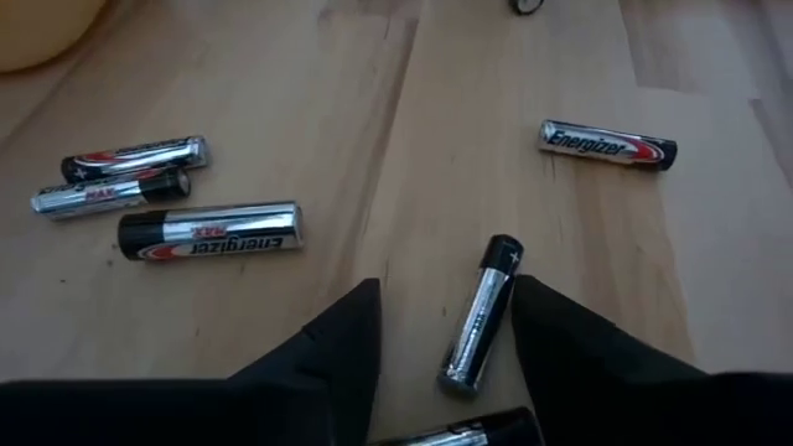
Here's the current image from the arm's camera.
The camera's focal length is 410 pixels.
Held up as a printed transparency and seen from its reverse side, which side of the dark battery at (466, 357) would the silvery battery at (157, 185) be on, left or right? Right
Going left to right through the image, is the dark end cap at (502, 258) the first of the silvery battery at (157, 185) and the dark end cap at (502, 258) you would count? No
